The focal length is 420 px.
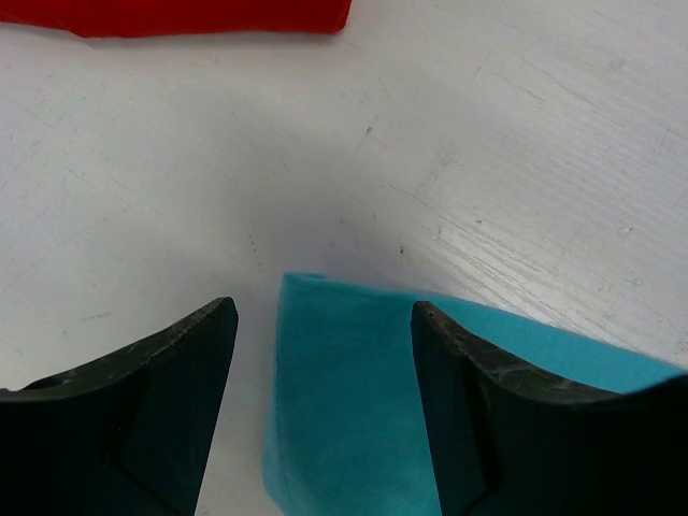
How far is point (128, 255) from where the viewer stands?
0.597 feet

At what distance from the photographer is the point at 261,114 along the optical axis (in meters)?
0.172

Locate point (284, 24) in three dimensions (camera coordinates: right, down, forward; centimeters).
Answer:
(-1.9, -8.7, 15.3)

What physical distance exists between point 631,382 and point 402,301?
0.089m

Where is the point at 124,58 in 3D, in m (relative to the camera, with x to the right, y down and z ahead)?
(-0.092, -0.088, 0.181)

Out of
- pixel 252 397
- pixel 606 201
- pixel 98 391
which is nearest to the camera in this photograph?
pixel 98 391

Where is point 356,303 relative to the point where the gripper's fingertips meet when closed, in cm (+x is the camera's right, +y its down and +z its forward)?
(1.3, 0.0, 1.6)

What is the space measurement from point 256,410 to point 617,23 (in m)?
0.203

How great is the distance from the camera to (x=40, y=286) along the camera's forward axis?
18.9 cm

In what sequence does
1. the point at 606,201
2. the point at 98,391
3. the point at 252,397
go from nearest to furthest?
the point at 98,391 → the point at 606,201 → the point at 252,397

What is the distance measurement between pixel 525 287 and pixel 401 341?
0.051 metres

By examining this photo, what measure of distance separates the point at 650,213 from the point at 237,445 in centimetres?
18.4

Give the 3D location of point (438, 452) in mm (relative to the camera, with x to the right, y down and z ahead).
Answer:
(27, 51, 112)

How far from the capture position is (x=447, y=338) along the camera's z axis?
0.105m

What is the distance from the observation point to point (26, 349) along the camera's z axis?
0.625 ft

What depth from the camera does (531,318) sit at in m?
0.159

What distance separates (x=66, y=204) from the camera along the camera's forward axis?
186 mm

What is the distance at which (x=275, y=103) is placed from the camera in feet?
0.562

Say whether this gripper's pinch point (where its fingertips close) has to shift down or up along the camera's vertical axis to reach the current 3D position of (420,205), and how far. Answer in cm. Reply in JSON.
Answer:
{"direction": "up", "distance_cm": 3.9}

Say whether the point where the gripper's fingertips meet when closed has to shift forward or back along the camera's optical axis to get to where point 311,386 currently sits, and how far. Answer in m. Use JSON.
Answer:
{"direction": "forward", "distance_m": 0.021}

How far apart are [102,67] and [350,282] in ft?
0.469

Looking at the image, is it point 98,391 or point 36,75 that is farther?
point 36,75

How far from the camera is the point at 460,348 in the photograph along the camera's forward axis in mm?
97

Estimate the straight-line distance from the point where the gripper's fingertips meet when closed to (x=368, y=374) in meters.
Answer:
0.037

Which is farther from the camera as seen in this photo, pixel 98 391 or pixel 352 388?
pixel 352 388

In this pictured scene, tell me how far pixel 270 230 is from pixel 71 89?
111mm

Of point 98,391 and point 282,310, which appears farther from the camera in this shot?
point 282,310
